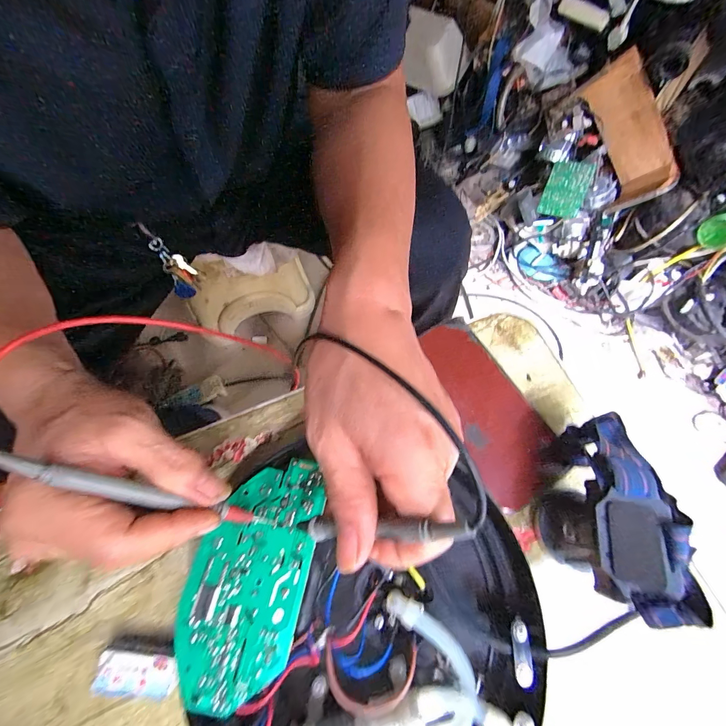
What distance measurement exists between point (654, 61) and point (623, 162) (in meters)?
0.186

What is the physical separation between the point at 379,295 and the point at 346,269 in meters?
0.024

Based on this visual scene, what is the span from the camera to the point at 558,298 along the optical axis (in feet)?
2.884

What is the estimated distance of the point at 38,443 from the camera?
0.549ft

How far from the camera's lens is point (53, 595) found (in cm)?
24.3

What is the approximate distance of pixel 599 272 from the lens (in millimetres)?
851

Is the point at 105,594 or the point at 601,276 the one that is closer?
the point at 105,594

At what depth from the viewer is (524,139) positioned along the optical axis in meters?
0.894

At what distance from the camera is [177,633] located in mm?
200

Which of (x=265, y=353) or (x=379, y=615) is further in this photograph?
(x=265, y=353)

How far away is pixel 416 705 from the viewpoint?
0.585 ft

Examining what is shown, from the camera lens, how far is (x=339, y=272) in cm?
18.3

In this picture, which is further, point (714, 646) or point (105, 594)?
point (714, 646)

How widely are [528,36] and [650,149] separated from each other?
1.237 feet

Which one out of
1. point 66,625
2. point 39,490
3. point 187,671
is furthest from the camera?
point 66,625

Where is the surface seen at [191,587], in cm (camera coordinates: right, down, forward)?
(-10.9, 14.3, 21.0)

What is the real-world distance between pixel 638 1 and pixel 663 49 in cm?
10.5

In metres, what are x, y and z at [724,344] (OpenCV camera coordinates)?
(0.824, -0.042, 0.750)

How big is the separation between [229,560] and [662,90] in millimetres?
1153

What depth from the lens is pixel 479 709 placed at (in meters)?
0.180

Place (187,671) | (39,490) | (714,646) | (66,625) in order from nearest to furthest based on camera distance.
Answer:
(39,490) → (187,671) → (66,625) → (714,646)

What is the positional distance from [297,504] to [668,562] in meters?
0.226

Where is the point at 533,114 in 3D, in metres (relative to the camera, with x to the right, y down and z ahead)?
(0.444, -0.649, 0.857)
